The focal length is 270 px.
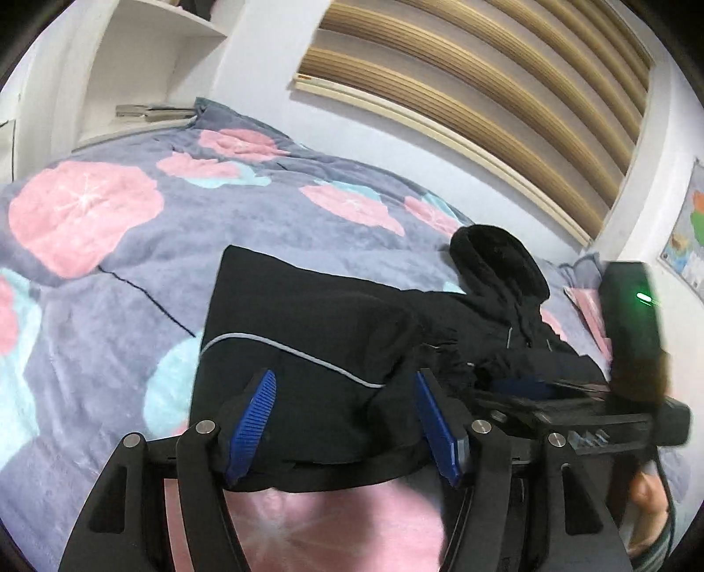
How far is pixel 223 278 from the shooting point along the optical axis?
0.184 meters

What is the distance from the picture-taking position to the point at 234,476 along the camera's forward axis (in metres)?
0.060

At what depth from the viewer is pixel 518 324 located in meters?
0.406

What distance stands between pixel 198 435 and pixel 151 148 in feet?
2.111

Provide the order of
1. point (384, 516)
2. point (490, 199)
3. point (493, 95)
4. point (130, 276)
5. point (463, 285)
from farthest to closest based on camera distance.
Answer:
point (490, 199) > point (493, 95) > point (463, 285) > point (130, 276) > point (384, 516)

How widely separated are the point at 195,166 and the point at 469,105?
0.798m

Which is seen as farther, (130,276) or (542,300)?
(542,300)

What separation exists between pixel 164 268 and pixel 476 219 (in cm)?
97.7

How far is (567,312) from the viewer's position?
2.240ft

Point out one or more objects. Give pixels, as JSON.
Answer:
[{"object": "bed", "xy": [110, 272]}, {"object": "black jacket", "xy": [308, 335]}]

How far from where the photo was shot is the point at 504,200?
831mm

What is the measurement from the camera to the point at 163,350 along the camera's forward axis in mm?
158

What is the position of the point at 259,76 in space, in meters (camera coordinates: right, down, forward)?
(-0.286, -0.725, 0.628)

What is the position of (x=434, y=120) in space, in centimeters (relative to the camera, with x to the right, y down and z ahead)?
(27.2, -55.6, 68.0)

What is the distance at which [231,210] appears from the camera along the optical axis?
0.343m

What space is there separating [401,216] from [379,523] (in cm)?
60.5

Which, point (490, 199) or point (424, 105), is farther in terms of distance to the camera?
point (490, 199)

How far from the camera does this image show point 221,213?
12.86 inches
